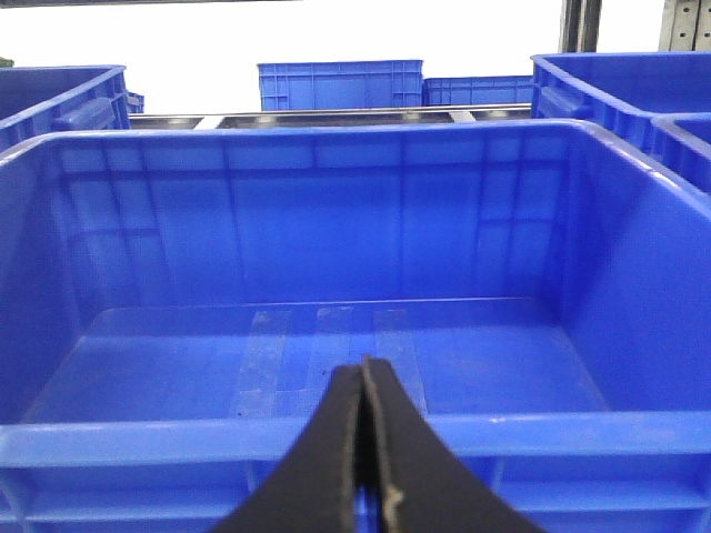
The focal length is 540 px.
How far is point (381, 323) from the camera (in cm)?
44.8
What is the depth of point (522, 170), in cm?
41.9
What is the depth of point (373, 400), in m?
0.095
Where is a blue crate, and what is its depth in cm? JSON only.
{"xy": [359, 83], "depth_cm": 123.4}
